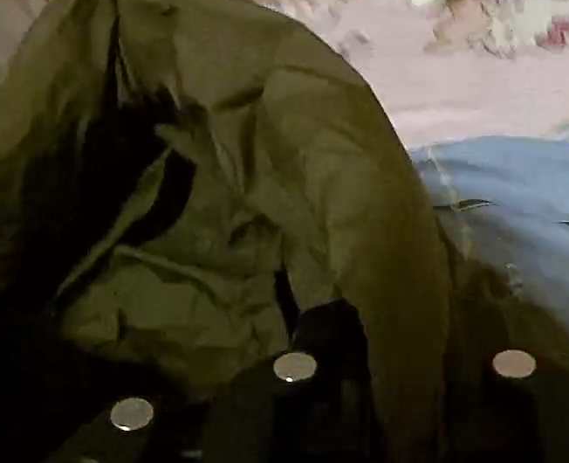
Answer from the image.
Find the distance between pixel [256, 156] and the camera. In centimeters, please. Leave out the unit.
17.1
Quick one: depth of the jacket @ [203, 151] in centimeters? Leave out the unit.
19.3
Give the depth of pixel [367, 164] relative to the camera. In centimeters, please. Leave out the unit.
12.1
If you stretched a string from pixel [394, 76] straight to the jacket @ [203, 151], how long would it be in centimeters? Leave out the unit.
43.0
What is the true 3D distance from pixel [564, 199] to pixel [19, 217] in centimeters? Leave out the unit.
36.2
